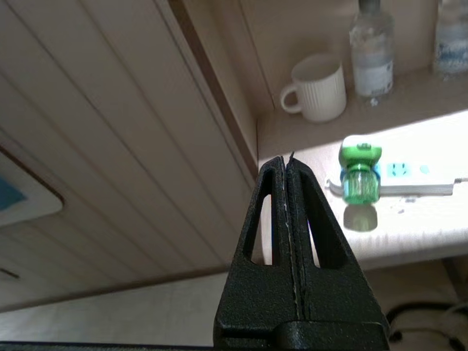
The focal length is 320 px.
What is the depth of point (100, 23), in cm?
60.5
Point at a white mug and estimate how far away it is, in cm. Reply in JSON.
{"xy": [318, 86], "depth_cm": 55.8}
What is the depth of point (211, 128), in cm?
77.9
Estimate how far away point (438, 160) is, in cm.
48.0
